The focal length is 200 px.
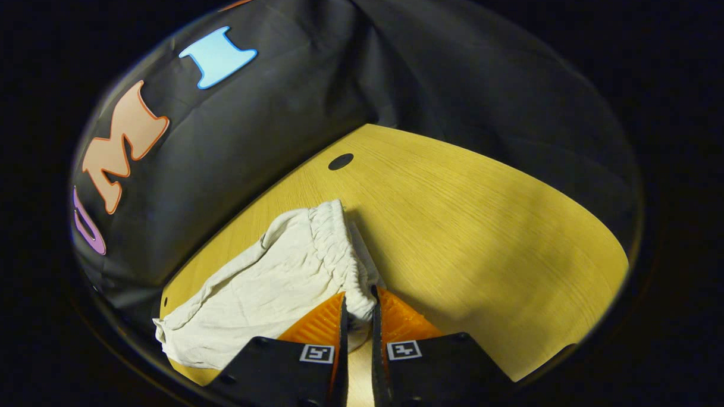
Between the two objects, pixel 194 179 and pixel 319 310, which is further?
pixel 194 179

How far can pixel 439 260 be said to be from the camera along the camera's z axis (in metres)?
0.137

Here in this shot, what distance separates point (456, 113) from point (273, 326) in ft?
2.209

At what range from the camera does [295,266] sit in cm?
17.0

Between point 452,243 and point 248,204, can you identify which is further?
point 248,204

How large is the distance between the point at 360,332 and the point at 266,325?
10.2 cm

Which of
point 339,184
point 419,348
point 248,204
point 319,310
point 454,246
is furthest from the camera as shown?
point 248,204

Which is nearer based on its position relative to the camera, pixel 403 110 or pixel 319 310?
pixel 319 310

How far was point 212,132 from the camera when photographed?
0.318 metres

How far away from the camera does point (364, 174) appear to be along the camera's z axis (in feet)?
0.942

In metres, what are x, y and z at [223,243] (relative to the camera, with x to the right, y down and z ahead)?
(-0.329, 0.103, 0.357)

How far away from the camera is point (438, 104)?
0.492 m

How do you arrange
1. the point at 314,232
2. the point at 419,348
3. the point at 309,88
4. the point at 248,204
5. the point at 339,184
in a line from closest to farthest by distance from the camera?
the point at 419,348, the point at 314,232, the point at 339,184, the point at 309,88, the point at 248,204

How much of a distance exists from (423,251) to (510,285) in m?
0.081

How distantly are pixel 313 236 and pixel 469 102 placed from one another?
0.564m

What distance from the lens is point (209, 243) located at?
1.357 ft

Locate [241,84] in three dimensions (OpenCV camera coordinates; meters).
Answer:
(-0.276, -0.321, 0.294)

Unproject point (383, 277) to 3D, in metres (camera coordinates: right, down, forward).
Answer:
(0.018, 0.070, 0.149)

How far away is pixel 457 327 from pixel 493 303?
1.23 inches

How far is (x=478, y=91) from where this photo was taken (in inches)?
14.37

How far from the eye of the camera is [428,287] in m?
0.125

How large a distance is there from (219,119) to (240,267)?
1.252 feet

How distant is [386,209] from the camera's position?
209mm
